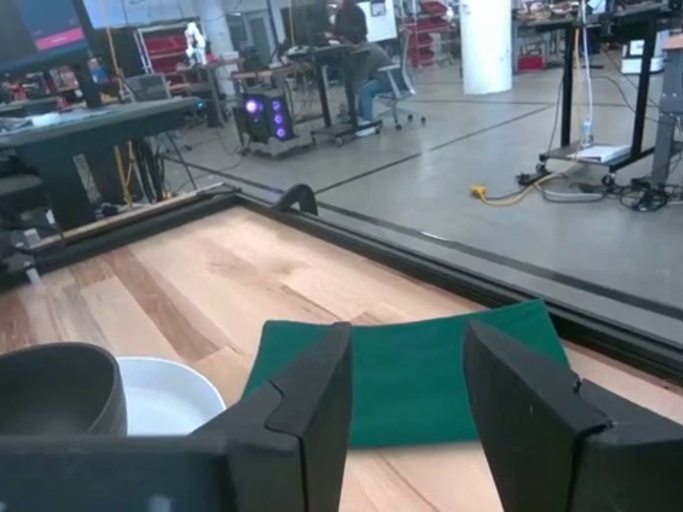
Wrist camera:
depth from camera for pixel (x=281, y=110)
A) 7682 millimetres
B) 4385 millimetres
B
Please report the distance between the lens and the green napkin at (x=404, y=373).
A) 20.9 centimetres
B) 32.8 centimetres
B
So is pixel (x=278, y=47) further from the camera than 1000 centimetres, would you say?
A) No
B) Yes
A
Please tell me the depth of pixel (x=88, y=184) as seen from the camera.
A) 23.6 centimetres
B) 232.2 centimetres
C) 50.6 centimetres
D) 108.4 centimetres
D
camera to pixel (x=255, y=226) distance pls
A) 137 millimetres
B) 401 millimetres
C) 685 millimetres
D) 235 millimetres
C
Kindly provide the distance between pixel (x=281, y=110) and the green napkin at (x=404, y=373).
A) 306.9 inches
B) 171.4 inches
B
